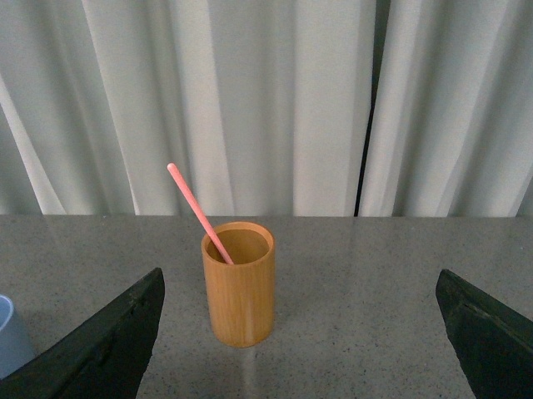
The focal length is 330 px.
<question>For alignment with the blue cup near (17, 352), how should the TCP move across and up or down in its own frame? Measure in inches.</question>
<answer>Left 10.0 inches / down 8.6 inches.</answer>
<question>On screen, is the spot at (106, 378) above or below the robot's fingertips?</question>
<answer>Below.</answer>
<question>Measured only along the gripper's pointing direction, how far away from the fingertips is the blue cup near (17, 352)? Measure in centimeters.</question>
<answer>12.9 centimeters.</answer>
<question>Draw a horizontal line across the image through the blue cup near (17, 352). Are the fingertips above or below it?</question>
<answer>Above.</answer>
